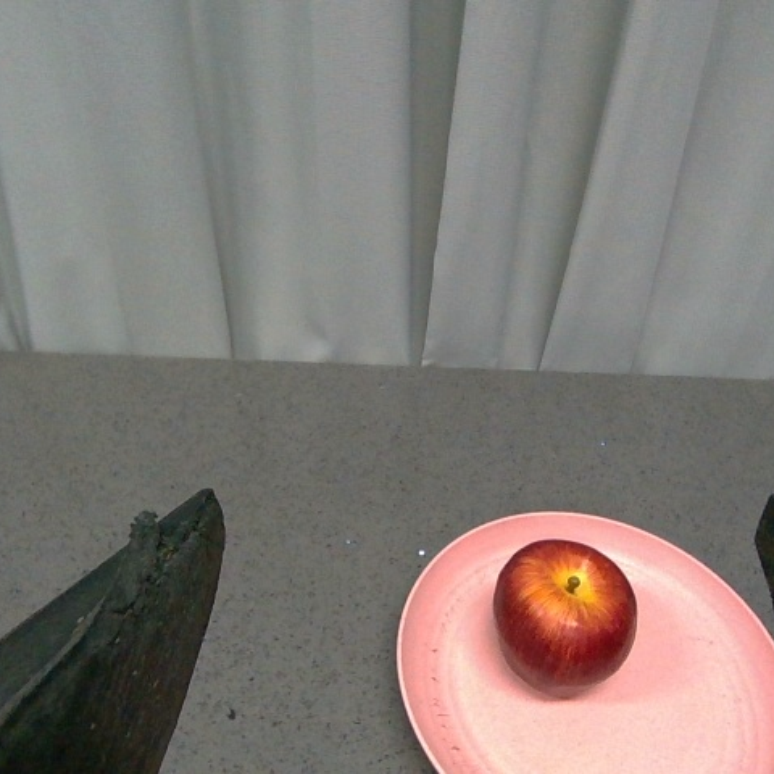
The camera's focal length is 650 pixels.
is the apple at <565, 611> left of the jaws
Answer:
nope
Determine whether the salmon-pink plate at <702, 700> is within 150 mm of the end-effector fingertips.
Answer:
nope
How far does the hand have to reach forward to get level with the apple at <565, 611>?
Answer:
approximately 6.2 in
